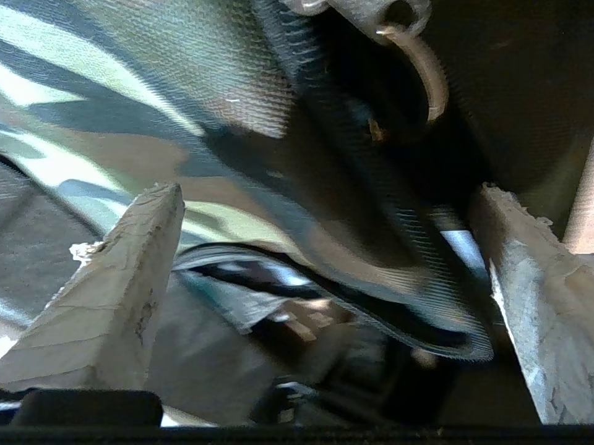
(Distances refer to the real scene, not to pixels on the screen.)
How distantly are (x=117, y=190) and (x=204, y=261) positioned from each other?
3.19 inches

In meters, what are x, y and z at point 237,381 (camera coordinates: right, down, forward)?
(-0.134, 0.359, 0.896)

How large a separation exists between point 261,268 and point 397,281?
0.539 ft

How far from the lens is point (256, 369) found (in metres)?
0.930

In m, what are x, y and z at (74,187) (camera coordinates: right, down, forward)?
(-0.155, -0.024, 0.274)

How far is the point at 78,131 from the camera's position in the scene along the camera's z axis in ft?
0.570

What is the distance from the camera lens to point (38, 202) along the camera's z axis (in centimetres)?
61.5

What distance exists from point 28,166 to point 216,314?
0.631 metres

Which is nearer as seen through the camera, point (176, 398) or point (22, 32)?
point (22, 32)

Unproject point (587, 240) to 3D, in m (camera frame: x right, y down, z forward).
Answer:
(0.234, 0.015, 0.320)

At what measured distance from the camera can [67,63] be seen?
11.9 cm

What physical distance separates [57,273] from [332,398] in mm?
479

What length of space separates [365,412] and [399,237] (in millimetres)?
391

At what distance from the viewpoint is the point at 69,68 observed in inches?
4.76

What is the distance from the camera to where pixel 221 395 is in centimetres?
86.6

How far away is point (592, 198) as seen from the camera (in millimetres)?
285

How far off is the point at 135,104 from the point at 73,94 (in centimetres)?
2.9

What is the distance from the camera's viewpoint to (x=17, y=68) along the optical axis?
0.134 m

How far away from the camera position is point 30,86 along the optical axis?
14.6 cm
